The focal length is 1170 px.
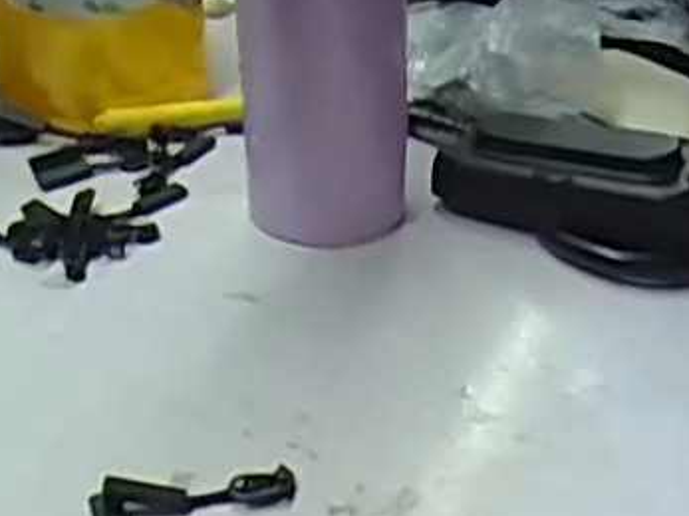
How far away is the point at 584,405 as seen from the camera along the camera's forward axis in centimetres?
37.6

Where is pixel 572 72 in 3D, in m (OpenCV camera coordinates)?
(0.104, -0.085, 0.532)

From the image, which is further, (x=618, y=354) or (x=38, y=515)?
(x=618, y=354)

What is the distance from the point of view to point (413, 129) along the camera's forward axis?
0.536 meters

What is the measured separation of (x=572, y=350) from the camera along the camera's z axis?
397 mm

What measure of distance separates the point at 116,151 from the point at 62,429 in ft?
0.593

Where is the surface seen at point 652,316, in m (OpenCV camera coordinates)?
(0.111, 0.021, 0.419)

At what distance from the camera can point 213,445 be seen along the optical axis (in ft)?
1.183

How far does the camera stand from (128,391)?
385 mm

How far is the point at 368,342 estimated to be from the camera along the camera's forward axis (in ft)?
1.320

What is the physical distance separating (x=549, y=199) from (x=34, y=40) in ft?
0.811

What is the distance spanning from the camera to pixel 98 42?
21.65 inches

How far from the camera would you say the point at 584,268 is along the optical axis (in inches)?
17.17

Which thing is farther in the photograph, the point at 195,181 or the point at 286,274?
the point at 195,181

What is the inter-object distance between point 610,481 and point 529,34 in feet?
0.770

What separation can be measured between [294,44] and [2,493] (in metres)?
0.191

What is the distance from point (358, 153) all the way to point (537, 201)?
0.072 meters

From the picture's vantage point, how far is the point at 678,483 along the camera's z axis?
35.0cm

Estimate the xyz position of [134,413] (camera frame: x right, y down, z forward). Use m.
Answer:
(-0.067, 0.049, 0.375)

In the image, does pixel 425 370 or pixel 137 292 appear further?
pixel 137 292

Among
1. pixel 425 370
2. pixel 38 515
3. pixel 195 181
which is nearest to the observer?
pixel 38 515

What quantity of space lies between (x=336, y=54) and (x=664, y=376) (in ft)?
0.549

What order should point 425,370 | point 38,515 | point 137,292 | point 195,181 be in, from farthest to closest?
1. point 195,181
2. point 137,292
3. point 425,370
4. point 38,515
